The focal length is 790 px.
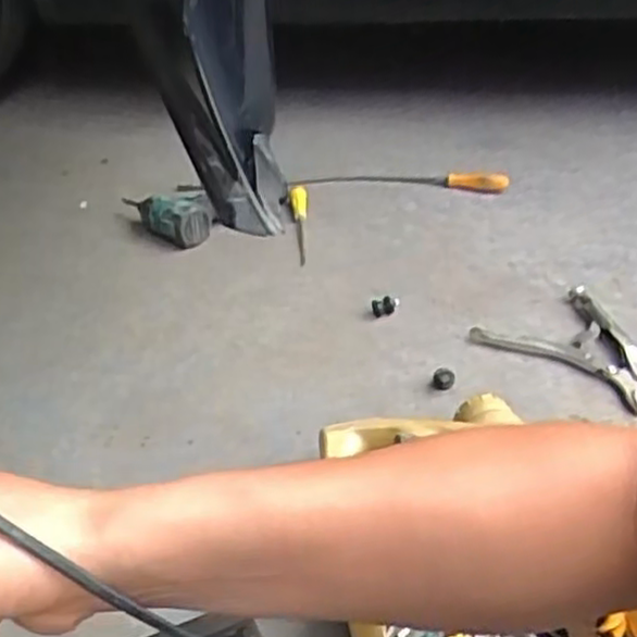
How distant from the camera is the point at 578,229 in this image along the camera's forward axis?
1.143m

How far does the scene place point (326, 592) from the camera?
319mm

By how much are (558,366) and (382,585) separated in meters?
0.590

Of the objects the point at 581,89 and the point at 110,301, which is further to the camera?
the point at 581,89

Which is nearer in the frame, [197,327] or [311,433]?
[311,433]

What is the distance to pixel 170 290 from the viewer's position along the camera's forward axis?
1041 mm

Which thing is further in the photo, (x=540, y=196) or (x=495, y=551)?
(x=540, y=196)

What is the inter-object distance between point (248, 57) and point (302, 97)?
124.2 cm

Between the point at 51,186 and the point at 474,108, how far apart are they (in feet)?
2.759

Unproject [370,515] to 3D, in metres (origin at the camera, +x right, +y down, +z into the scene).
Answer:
(0.020, 0.078, 0.313)

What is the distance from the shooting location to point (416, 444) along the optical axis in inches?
13.80

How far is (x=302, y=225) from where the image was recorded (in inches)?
45.44

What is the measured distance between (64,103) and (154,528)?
5.112 feet

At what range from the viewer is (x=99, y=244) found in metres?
1.150

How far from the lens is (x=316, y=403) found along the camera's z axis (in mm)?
829

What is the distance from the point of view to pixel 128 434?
2.633 feet

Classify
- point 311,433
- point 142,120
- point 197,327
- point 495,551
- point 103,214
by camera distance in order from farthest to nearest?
point 142,120, point 103,214, point 197,327, point 311,433, point 495,551

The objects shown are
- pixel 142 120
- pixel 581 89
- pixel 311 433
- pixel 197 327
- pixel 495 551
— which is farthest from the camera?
pixel 581 89

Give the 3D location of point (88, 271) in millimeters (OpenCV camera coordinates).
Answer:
(-317, -65, 1081)

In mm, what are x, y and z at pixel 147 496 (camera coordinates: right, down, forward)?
(-66, 68, 301)

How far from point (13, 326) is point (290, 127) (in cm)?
64.4

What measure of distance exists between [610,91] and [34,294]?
50.96 inches

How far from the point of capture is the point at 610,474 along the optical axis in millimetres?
327
